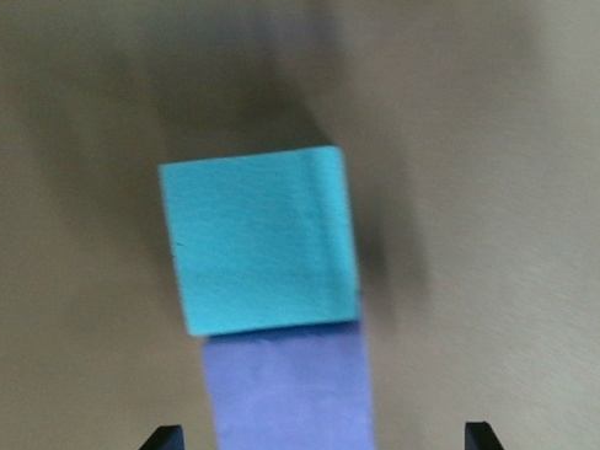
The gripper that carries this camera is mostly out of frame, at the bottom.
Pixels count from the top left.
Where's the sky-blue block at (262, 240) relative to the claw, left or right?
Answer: Left, no doubt.
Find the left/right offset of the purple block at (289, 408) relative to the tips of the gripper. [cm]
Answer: Around 1.4 cm left.
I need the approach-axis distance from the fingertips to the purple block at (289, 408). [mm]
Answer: 9 mm ahead.
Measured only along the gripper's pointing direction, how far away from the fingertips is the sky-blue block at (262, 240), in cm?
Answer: 0.7 cm along the approach axis.
